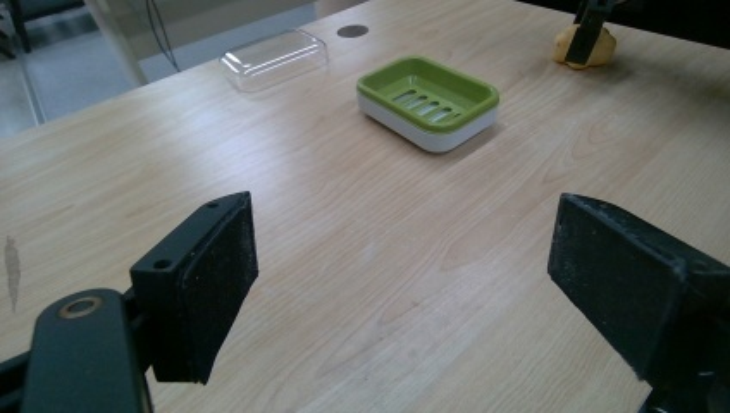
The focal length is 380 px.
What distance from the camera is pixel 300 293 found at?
26.2 cm

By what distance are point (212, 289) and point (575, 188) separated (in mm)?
311

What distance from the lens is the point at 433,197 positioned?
315 mm

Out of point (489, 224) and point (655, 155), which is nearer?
point (489, 224)

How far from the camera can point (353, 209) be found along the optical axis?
314 millimetres

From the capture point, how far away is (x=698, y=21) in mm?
489

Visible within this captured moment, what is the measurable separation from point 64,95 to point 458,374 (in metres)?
2.855

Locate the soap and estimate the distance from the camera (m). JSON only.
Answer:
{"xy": [601, 49], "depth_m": 0.418}

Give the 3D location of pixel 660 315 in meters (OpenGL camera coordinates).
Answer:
(0.052, -0.019, -0.065)

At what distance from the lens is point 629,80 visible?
413mm

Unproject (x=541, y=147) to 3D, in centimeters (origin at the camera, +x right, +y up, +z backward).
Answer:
(16.4, 5.5, -34.6)

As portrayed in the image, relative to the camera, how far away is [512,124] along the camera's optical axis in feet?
1.226

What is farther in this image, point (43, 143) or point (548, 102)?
point (43, 143)

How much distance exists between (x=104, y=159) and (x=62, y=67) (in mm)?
2901

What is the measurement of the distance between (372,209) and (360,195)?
2.0 centimetres

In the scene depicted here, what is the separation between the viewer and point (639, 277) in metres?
0.069

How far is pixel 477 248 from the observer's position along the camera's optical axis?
274 millimetres
